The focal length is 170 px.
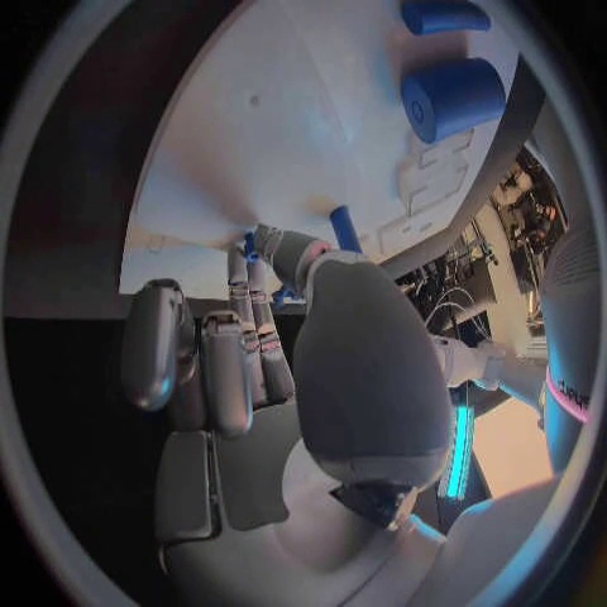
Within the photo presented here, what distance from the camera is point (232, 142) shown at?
6.9cm

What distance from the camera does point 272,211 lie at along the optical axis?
126mm

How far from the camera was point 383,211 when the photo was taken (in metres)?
0.168

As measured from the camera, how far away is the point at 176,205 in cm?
8.6

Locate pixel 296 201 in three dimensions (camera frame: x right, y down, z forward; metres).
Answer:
(-0.002, -0.064, 0.125)

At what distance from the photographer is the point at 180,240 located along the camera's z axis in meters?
0.113

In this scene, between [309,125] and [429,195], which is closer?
[309,125]

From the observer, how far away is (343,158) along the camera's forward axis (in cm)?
9.9

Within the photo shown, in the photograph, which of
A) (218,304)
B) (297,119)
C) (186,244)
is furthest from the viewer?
(218,304)

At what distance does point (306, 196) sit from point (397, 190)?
3.82 inches

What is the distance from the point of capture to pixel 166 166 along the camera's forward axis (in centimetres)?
6.2

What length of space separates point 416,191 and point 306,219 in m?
0.104

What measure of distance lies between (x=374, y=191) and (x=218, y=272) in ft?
0.575

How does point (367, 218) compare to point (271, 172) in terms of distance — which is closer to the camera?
point (271, 172)

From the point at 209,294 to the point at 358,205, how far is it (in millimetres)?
204

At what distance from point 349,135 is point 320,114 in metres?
0.025

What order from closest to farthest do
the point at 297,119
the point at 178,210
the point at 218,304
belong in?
1. the point at 297,119
2. the point at 178,210
3. the point at 218,304

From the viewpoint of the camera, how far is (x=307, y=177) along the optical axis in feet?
0.349

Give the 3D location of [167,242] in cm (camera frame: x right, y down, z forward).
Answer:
(-10.4, -3.8, 10.8)

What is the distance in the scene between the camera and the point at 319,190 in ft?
0.394

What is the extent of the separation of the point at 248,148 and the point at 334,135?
2.00 inches

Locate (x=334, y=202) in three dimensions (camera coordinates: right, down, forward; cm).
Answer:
(3.1, -7.1, 13.8)

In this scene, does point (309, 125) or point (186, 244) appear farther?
point (186, 244)
